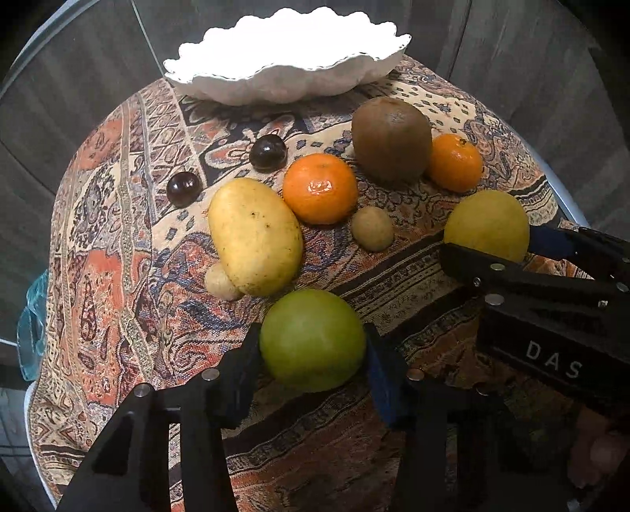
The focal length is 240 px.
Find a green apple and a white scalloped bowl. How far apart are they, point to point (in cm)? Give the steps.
Green apple: at (311, 334), depth ≈ 9.1 cm
White scalloped bowl: at (315, 63), depth ≈ 13.8 cm
Offset in the image plane ≈ 18.4 cm
Depth offset = 13.8 − 9.1 = 4.7 cm
Total distance = √(offset in the image plane² + depth offset²) = √(18.4² + 4.7²) = 19.0 cm
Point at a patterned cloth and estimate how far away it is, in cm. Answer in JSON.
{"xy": [132, 313], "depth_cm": 13.5}
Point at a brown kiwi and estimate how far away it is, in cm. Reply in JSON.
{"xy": [392, 143], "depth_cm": 12.3}
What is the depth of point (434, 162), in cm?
14.5
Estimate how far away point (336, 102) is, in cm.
20.3
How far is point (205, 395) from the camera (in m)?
0.063
